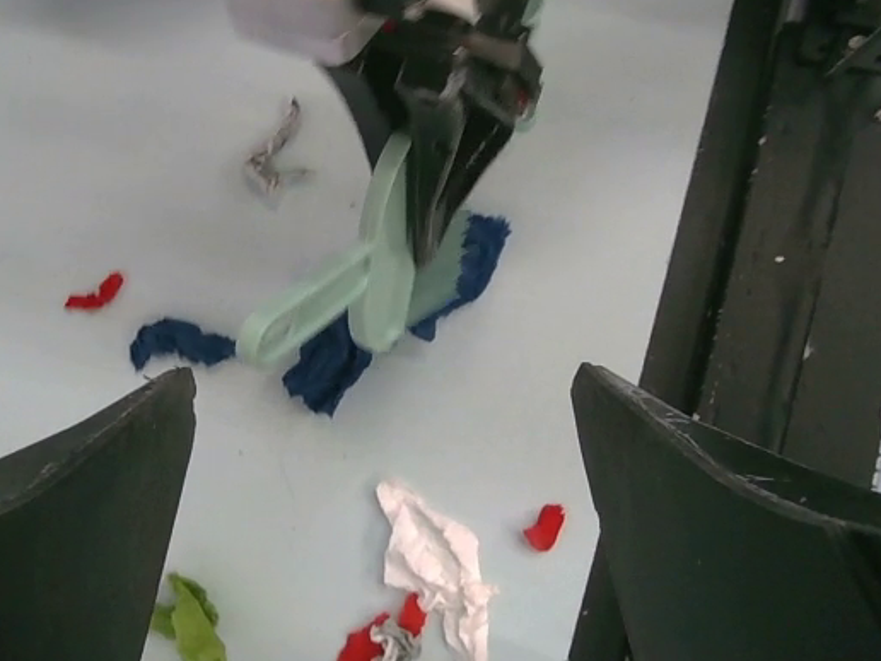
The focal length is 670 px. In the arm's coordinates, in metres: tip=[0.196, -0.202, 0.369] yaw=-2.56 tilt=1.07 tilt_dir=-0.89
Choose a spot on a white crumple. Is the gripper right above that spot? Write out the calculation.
White crumple: at (431, 559)
Going straight down, the gripper lands at: (488, 398)
Error right in the picture ≈ -0.044 m
Error up in the picture ≈ -0.114 m
Picture right, in the arm's axes = (cos(yaw), sin(yaw)) = (cos(-2.56), sin(-2.56)) = (-0.836, -0.549)
Picture up, in the arm's axes = (-sin(yaw), cos(yaw)) = (0.549, -0.836)
Move = error right × picture right + error up × picture up = -0.044 × (-0.836, -0.549) + (-0.114) × (0.549, -0.836) = (-0.026, 0.119) m
Target = tip + move = (0.196, -0.202) + (-0.026, 0.119) = (0.170, -0.083) m
Distance to move = √((-0.026)² + 0.119²) = 0.122 m
Lined up (within 0.02 m)? 0.122 ≥ 0.02, so no
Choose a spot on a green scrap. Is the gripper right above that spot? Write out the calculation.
Green scrap: at (188, 622)
Going straight down, the gripper lands at: (488, 398)
Error right in the picture ≈ -0.217 m
Error up in the picture ≈ -0.157 m
Picture right, in the arm's axes = (cos(yaw), sin(yaw)) = (cos(-2.56), sin(-2.56)) = (-0.836, -0.549)
Picture up, in the arm's axes = (-sin(yaw), cos(yaw)) = (0.549, -0.836)
Move = error right × picture right + error up × picture up = -0.217 × (-0.836, -0.549) + (-0.157) × (0.549, -0.836) = (0.095, 0.250) m
Target = tip + move = (0.196, -0.202) + (0.095, 0.250) = (0.291, 0.048) m
Distance to move = √(0.095² + 0.250²) = 0.267 m
Lined up (within 0.02 m)? 0.267 ≥ 0.02, so no
